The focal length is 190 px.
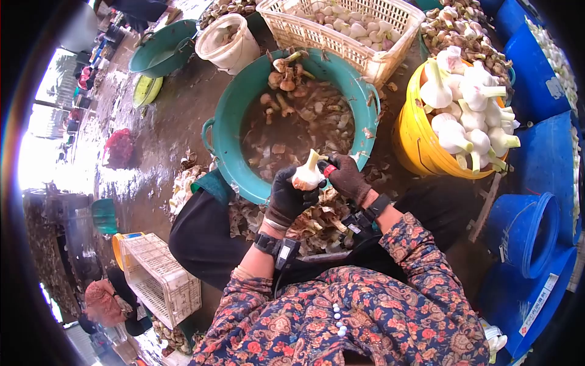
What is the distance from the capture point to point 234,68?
68.5 centimetres

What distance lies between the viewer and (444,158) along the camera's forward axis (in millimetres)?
307

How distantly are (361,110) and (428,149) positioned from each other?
275 mm

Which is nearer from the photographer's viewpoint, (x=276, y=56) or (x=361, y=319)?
(x=361, y=319)

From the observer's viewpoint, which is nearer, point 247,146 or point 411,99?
point 411,99

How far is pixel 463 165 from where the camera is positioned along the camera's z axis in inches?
10.49

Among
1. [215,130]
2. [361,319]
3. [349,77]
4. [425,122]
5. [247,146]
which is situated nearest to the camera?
[361,319]

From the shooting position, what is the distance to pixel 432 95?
264 millimetres

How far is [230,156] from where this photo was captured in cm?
62.6

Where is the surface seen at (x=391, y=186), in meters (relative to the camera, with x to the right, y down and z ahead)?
(0.314, 0.006, 0.665)

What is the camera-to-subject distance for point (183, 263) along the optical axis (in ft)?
1.222

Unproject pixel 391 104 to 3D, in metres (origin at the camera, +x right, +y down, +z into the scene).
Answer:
(0.327, -0.317, 0.640)

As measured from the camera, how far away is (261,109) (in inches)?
26.06

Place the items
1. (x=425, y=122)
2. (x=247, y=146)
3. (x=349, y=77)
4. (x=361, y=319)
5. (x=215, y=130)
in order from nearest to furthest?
(x=361, y=319), (x=425, y=122), (x=349, y=77), (x=215, y=130), (x=247, y=146)

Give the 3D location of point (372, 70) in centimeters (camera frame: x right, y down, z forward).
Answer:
(19.9, -35.3, 47.9)

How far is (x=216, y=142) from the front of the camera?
1.969 feet

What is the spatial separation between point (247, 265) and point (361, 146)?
0.442 metres

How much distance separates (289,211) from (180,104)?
1.033 meters

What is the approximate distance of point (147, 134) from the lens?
942 millimetres

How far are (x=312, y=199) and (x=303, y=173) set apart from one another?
0.199ft

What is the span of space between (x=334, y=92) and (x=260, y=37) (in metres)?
0.576

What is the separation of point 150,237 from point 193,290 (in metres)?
0.462
